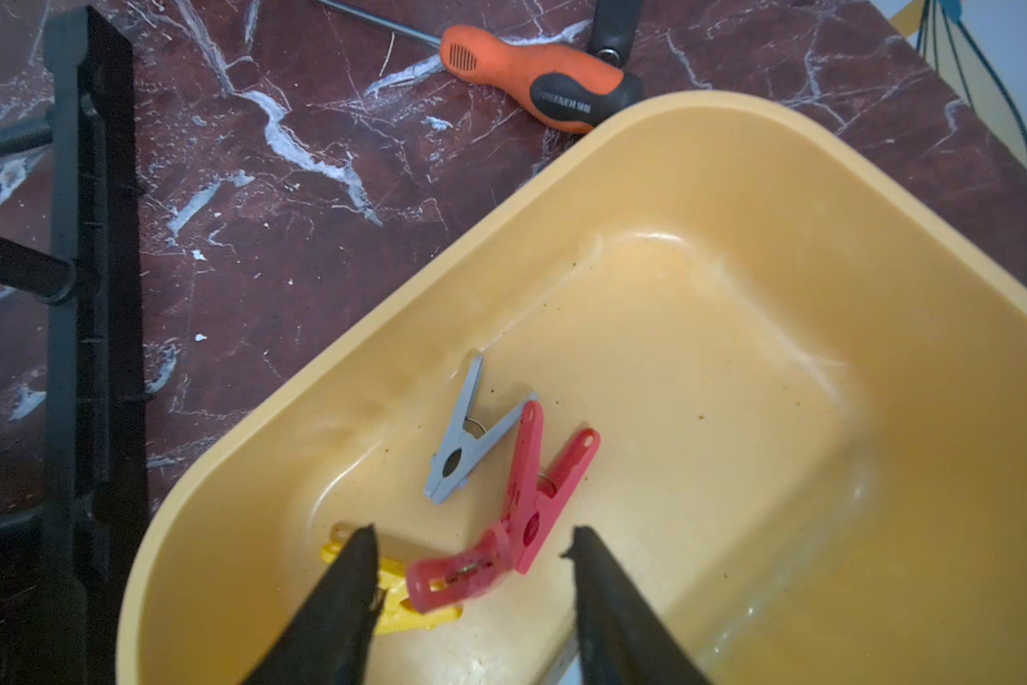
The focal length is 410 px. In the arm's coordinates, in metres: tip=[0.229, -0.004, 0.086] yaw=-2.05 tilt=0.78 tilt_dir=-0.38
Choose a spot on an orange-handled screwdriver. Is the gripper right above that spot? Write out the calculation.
Orange-handled screwdriver: pixel (572, 90)
Going straight down, the gripper lands at: (489, 511)
Offset right in the picture ≈ 0.038 m
Offset up in the picture ≈ 0.163 m
Picture right, in the arm's axes = (cos(yaw), sin(yaw)) = (cos(-2.05), sin(-2.05)) = (-0.461, -0.887)
Picture up, in the arm's axes = (-sin(yaw), cos(yaw)) = (0.887, -0.461)
Move = offset right × picture right + offset up × picture up = 0.038 × (-0.461, -0.887) + 0.163 × (0.887, -0.461) = (0.127, -0.109) m
New position = tip + move = (0.229, -0.004) + (0.127, -0.109) = (0.356, -0.113) m
Distance to move = √(0.127² + (-0.109)²) = 0.167 m
Lined up (within 0.02 m)? 0.167 ≥ 0.02, so no
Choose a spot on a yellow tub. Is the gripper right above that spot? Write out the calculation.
Yellow tub: pixel (729, 302)
Going straight down, the gripper lands at: (489, 511)
Offset right in the picture ≈ 0.102 m
Offset up in the picture ≈ 0.078 m
Picture right, in the arm's axes = (cos(yaw), sin(yaw)) = (cos(-2.05), sin(-2.05)) = (-0.461, -0.887)
Picture up, in the arm's axes = (-sin(yaw), cos(yaw)) = (0.887, -0.461)
Move = offset right × picture right + offset up × picture up = 0.102 × (-0.461, -0.887) + 0.078 × (0.887, -0.461) = (0.022, -0.126) m
New position = tip + move = (0.229, -0.004) + (0.022, -0.126) = (0.251, -0.130) m
Distance to move = √(0.022² + (-0.126)²) = 0.128 m
Lined up (within 0.02 m)? 0.128 ≥ 0.02, so no
